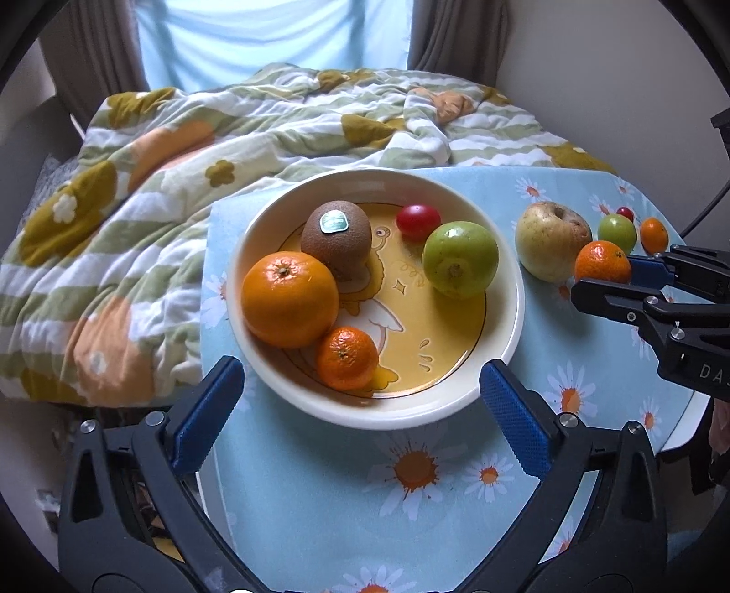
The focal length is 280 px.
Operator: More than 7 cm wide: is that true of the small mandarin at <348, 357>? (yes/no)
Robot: no
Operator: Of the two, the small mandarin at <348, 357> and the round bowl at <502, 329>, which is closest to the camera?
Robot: small mandarin
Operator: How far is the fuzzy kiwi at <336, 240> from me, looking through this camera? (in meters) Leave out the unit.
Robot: 0.178
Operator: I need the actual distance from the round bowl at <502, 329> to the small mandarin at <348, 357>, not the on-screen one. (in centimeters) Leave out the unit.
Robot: 10.1
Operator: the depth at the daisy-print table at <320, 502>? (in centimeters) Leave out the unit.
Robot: 12.7
